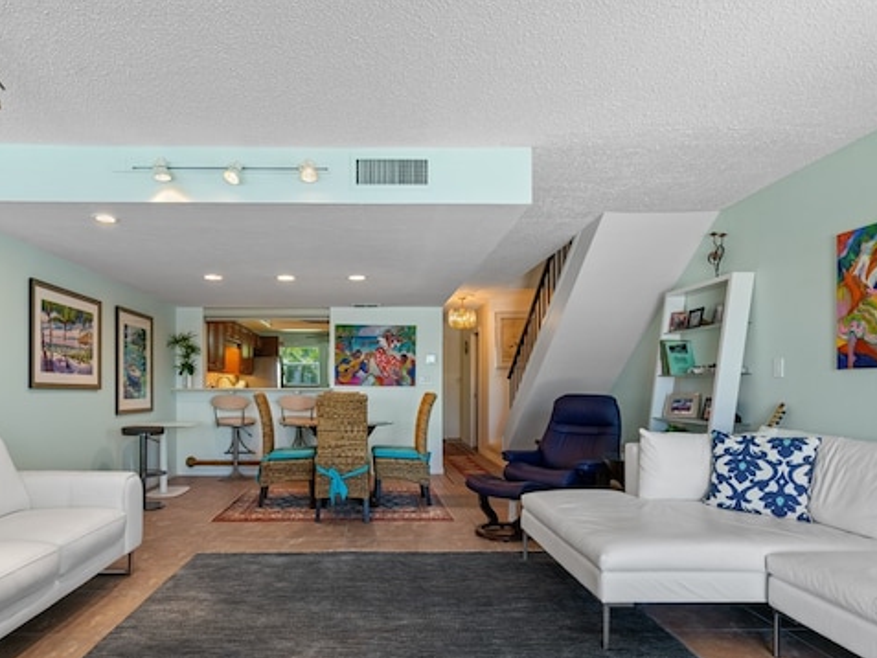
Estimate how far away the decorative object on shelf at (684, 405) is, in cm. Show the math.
Opposite edges: (664, 404), (701, 404)
Real size ≈ 29.3 cm
Size in the image = 701 − 664 = 37 px
Focal length ≈ 500 px
Distance from the camera = focal length × real size ÷ size in the image = 500 × 29.3 ÷ 37 = 395.9 cm
